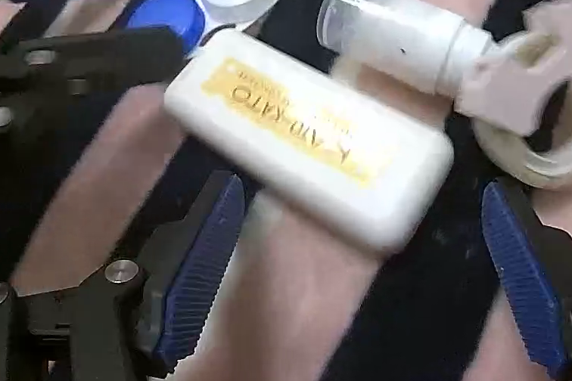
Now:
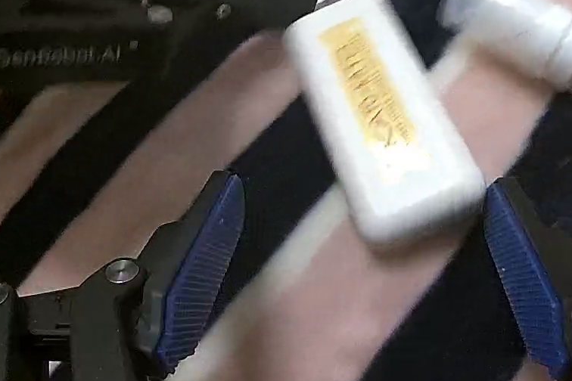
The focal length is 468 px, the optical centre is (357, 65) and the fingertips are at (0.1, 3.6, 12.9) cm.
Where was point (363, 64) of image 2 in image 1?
[268, 96]
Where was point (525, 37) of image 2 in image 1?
[410, 51]
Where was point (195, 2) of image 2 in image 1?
[41, 84]
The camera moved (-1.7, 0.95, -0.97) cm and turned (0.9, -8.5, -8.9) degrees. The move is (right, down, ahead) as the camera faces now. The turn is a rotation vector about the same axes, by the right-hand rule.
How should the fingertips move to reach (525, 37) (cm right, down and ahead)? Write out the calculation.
In image 1: (410, 51)
Lens distortion: too large to triangulate
Estimated depth ~ 13.6 cm
Right of the camera ~ 5.1 cm
Down from the camera ~ -0.8 cm
Offset = (right, down, depth) - fingertips = (5.1, -0.8, 13.6) - (0.1, 3.6, 12.9) = (5.0, -4.4, 0.7) cm
Between the fingers? no
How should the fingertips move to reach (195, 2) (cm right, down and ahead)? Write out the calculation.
In image 1: (41, 84)
Lens distortion: too large to triangulate
Estimated depth ~ 13.0 cm
Right of the camera ~ -4.7 cm
Down from the camera ~ -1.8 cm
Offset = (right, down, depth) - fingertips = (-4.7, -1.8, 13.0) - (0.1, 3.6, 12.9) = (-4.8, -5.4, 0.1) cm
Between the fingers? no
